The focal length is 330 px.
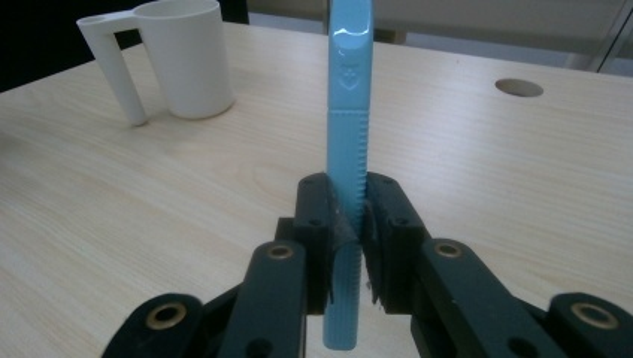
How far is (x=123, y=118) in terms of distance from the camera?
0.34 m

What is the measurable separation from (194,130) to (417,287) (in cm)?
28.8

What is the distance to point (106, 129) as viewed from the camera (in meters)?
0.32

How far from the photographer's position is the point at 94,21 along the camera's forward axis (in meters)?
0.26

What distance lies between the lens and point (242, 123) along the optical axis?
32.1cm

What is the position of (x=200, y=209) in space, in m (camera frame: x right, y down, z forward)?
(-0.082, 0.022, 0.232)

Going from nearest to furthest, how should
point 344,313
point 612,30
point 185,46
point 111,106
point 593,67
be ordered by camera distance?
1. point 344,313
2. point 185,46
3. point 111,106
4. point 612,30
5. point 593,67

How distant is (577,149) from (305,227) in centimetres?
30.4

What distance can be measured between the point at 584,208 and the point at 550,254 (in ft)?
0.19

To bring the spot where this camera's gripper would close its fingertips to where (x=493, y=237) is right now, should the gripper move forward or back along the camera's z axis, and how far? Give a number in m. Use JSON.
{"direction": "forward", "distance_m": 0.093}

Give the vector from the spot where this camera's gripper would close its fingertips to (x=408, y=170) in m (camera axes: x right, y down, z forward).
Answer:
(0.064, -0.013, 0.145)

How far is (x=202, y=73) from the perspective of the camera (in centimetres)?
30.0

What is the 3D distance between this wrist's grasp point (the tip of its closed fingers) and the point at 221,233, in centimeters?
12.8

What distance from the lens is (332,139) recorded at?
0.08m

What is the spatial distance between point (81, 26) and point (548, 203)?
1.239ft

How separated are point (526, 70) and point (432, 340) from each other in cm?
44.4

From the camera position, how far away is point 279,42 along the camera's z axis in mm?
511

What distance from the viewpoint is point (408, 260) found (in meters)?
0.07

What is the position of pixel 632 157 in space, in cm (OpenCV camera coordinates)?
(25.7, -1.7, 26.3)

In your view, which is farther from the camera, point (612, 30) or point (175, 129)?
point (612, 30)

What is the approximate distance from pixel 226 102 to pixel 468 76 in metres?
0.29

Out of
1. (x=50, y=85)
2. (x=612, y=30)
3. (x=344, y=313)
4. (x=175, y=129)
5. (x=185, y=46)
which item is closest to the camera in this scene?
(x=344, y=313)

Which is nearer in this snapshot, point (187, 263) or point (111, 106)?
point (187, 263)

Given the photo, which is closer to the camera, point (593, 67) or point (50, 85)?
point (50, 85)

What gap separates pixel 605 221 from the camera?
0.21 m

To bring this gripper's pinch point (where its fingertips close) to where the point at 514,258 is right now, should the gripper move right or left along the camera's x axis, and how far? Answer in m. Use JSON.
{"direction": "right", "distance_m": 0.110}

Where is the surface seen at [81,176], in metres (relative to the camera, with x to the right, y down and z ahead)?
(-0.192, -0.002, 0.264)
